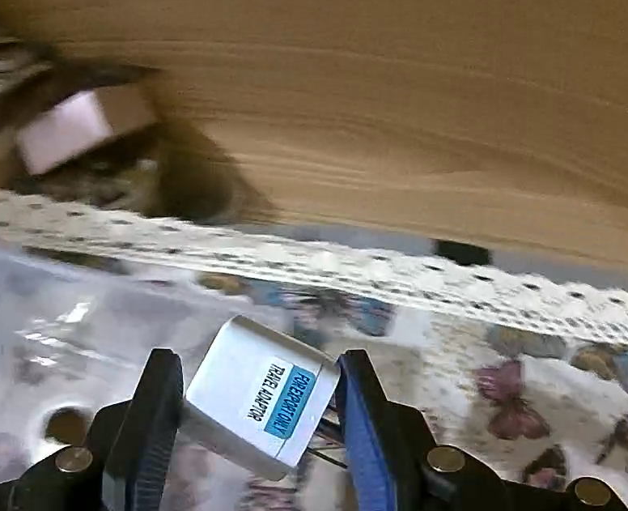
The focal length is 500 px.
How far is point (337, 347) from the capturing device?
28.3 centimetres

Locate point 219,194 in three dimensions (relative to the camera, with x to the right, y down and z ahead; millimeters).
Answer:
(-72, -46, 377)

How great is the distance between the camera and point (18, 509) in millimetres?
61

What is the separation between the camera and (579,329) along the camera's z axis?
288 millimetres

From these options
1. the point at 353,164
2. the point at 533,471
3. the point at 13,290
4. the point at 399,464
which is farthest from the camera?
the point at 353,164

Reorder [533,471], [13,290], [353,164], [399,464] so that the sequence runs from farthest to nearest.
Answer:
[353,164] > [13,290] > [533,471] > [399,464]

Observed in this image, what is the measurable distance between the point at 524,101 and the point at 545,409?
0.632 ft

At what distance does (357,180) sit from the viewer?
365mm

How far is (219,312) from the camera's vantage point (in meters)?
0.292

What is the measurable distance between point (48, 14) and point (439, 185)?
32.1 cm

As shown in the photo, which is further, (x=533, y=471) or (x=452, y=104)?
(x=452, y=104)

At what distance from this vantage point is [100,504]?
0.072 meters

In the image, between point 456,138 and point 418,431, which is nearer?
point 418,431

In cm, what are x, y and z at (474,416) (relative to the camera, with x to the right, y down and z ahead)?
(8.8, 8.7, 25.3)

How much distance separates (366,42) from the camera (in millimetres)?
298

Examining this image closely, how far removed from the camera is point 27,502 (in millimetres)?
63

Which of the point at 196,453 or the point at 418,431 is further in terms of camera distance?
the point at 196,453

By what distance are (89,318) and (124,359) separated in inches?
1.50

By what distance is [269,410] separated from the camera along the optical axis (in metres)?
0.110

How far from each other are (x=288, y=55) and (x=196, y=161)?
4.46 inches

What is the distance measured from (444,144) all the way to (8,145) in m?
0.304

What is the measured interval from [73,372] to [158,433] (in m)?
0.198

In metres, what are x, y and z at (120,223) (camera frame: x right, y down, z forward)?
(-0.121, -0.020, 0.298)
